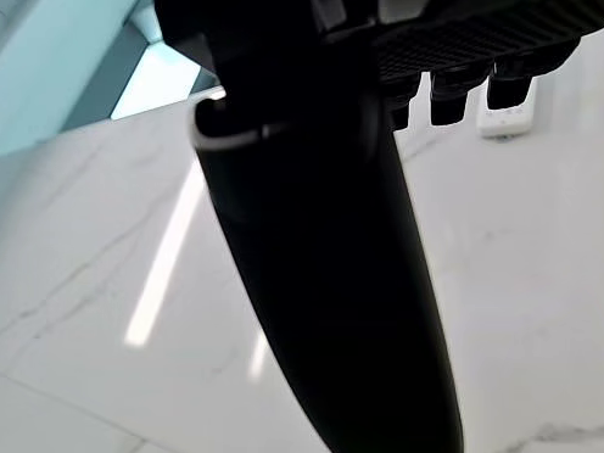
How far away from the viewer does the spot at column 138, row 222 sit? (in cm)
53.7cm

Depth to the spot at column 552, row 1, please. (in cm)
5.2cm

Range to the spot at column 70, row 277? (in cm)
55.5cm

For my depth test, please say which of the spot at column 206, row 389 and the spot at column 138, row 279 is the farther object.
The spot at column 138, row 279

Depth to the spot at column 93, row 432, please. (in cm)
38.5cm

How far away does the spot at column 156, row 409 sit from the point where this was shot? (in cm)
36.3cm

what's the real distance the spot at column 206, row 389 to the spot at column 138, row 279
(in cm)
20.0cm

